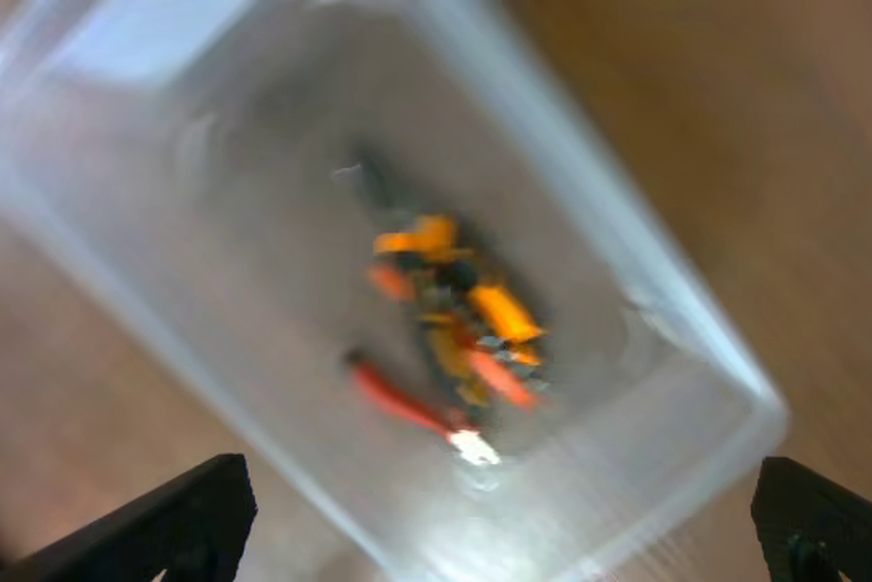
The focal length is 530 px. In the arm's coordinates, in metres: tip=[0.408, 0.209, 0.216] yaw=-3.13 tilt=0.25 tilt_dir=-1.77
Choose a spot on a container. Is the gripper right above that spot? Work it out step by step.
Container: pixel (181, 113)
Where the gripper would land: (479, 284)
Error right in the image ≈ -0.166 m
Error up in the image ≈ 0.094 m
Image right, in the arm's axes = (cos(yaw), sin(yaw)) = (cos(-3.13), sin(-3.13)) = (-1.000, -0.012)
Image up, in the arm's axes = (-sin(yaw), cos(yaw)) = (0.012, -1.000)
Move = error right · image right + error up · image up = -0.166 · (-1.000, -0.012) + 0.094 · (0.012, -1.000) = (0.167, -0.092) m
New position = tip + move = (0.408, 0.209) + (0.167, -0.092) = (0.575, 0.117) m
Distance to move = √(0.167² + (-0.092)²) = 0.191 m
Lined up (within 0.02 m)? 0.191 ≥ 0.02, so no
